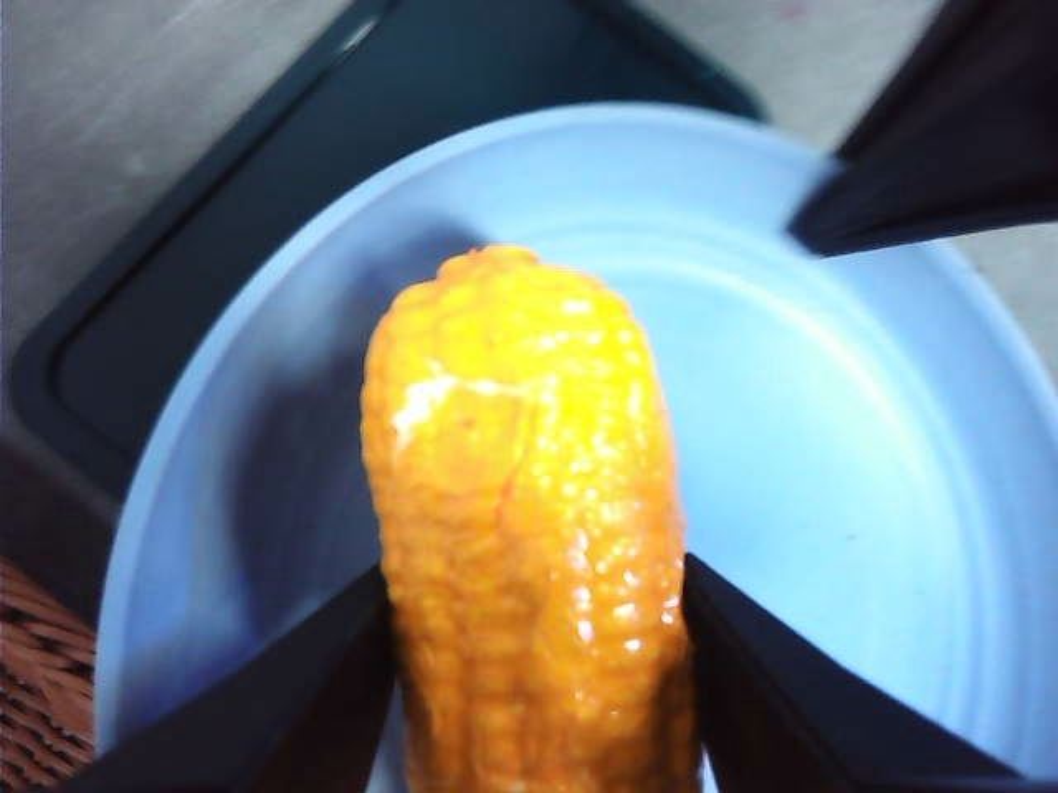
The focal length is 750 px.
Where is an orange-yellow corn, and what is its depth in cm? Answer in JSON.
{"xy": [519, 455], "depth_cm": 9.1}
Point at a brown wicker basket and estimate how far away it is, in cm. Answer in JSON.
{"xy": [45, 645], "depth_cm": 18.9}
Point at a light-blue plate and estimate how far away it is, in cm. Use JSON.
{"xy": [862, 403], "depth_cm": 18.0}
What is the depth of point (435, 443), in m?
0.093
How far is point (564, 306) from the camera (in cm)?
9.9
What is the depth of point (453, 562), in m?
0.093
